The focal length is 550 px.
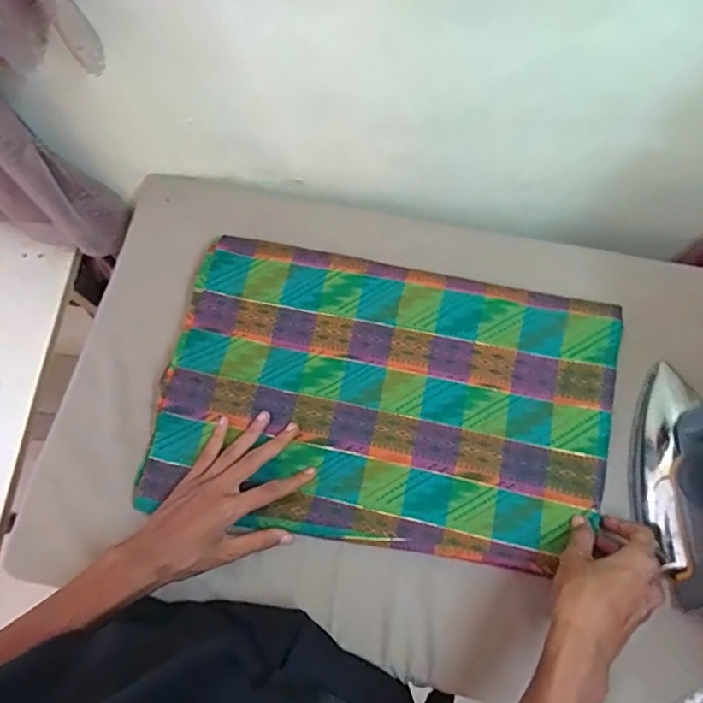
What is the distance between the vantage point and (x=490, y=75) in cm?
49.0

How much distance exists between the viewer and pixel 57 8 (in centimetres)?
42.3

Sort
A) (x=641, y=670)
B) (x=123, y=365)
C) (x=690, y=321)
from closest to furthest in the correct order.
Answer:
1. (x=641, y=670)
2. (x=690, y=321)
3. (x=123, y=365)

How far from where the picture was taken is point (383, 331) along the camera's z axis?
1.898 feet

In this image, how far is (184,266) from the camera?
25.65 inches

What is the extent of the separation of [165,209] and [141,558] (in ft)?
1.345

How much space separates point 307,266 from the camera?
604mm

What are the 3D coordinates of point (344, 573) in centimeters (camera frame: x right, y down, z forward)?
(-0.7, 21.4, 52.6)

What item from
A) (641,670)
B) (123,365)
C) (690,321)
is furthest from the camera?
(123,365)

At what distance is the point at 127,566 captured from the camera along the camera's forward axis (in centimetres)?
46.7

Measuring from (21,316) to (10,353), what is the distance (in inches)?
2.18

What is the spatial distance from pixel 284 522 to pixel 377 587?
4.29 inches

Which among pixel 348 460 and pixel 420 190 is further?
pixel 420 190

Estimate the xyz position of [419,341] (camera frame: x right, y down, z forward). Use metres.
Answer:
(0.072, -0.010, 0.574)

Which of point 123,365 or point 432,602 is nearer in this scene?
point 432,602

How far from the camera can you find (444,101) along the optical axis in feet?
1.726

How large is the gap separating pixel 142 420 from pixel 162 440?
87mm

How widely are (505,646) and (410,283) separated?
14.26 inches

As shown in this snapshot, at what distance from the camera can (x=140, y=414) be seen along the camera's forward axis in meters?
0.621

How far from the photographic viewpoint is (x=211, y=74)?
1.756 feet

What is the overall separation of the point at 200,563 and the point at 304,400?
0.593 feet

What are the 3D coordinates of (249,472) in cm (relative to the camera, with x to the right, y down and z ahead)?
(-9.8, 11.6, 52.3)
